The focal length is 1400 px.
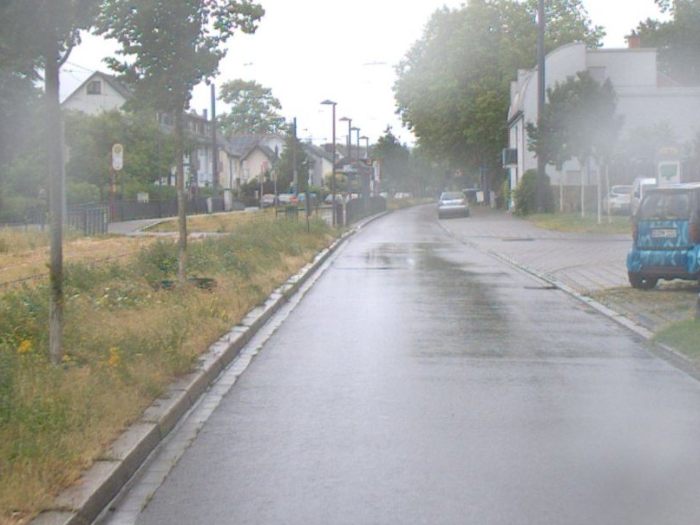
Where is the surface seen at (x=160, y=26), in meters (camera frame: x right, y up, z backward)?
(-2.38, 2.82, -17.58)

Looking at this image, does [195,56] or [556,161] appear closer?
[195,56]

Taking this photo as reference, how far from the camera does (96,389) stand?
9304mm

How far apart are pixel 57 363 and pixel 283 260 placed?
15.0 meters

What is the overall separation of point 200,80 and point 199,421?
30.6ft

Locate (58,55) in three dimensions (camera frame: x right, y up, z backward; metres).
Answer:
(-2.25, 1.53, -10.89)

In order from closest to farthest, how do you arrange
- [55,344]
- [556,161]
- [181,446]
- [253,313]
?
1. [181,446]
2. [55,344]
3. [253,313]
4. [556,161]

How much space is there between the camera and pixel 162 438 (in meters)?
8.48

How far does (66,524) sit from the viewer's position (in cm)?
636

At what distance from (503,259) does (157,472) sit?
2355 centimetres

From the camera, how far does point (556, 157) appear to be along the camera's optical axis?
7124cm

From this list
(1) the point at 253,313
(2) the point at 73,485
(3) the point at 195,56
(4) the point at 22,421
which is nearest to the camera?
(2) the point at 73,485

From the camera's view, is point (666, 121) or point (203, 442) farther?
point (666, 121)

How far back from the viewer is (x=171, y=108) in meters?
17.9

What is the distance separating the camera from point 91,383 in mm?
9917

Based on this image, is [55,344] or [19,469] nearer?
[19,469]

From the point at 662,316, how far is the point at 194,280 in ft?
18.9

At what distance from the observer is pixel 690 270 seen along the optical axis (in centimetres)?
2021

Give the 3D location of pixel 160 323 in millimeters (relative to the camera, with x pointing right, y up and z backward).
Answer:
(-1826, -554, -13659)

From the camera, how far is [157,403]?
9336 mm

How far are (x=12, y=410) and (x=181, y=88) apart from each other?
1002cm

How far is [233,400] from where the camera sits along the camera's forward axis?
1016cm

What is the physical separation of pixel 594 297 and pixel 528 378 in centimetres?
845
